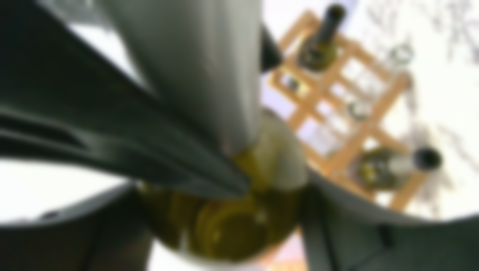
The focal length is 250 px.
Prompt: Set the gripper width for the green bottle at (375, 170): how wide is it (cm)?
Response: about 6.4 cm

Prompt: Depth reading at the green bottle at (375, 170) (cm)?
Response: about 37.9 cm

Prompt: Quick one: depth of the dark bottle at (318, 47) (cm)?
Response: about 42.7 cm

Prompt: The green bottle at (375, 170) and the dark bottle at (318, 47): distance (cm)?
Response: about 22.6 cm

